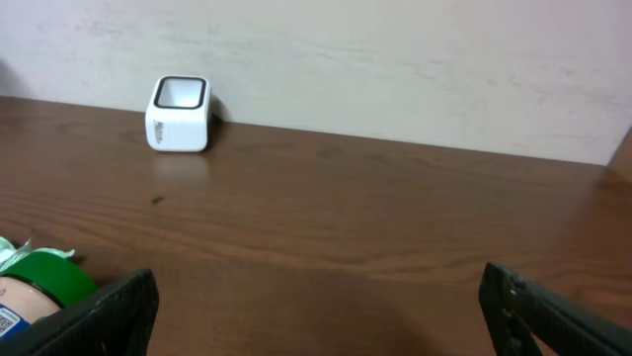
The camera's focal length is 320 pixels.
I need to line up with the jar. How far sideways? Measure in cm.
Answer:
left by 17.5
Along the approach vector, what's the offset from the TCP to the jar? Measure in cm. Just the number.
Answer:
8.6
